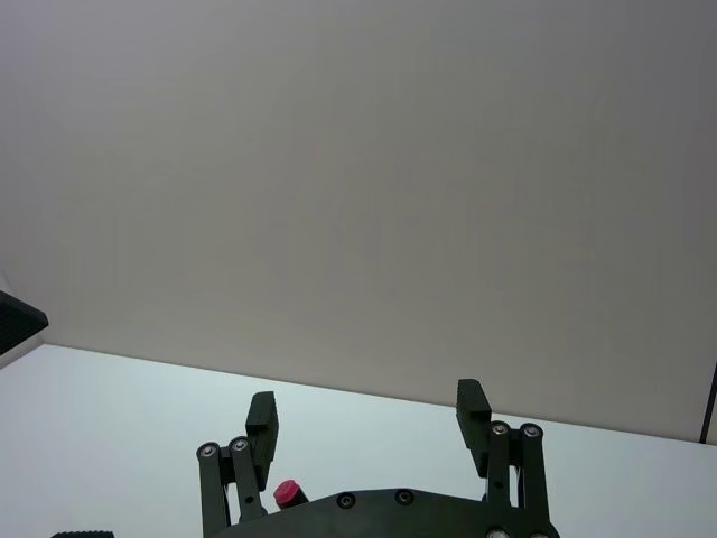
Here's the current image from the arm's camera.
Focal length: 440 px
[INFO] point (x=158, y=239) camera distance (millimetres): 561
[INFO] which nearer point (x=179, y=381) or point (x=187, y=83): point (x=187, y=83)
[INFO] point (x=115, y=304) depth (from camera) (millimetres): 668
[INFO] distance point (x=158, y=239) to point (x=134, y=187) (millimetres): 69
